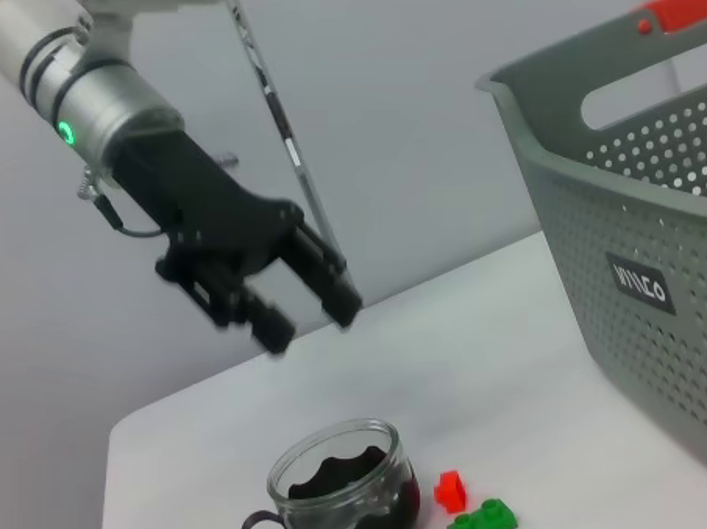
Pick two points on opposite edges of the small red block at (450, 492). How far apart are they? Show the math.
Real size ≈ 2.1 cm
Edges: (450, 472), (450, 512)
Size in pixels = 512 − 472 = 40 px
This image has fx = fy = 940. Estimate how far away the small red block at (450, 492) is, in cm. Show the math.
Distance from the camera = focal length × real size / size in pixels = 940 × 2.1 / 40 = 49.4 cm
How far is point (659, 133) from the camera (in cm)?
62.0
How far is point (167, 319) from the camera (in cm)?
85.0
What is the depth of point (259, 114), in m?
0.823
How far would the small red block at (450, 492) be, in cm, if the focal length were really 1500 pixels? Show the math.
Distance from the camera = focal length × real size / size in pixels = 1500 × 2.1 / 40 = 78.8 cm
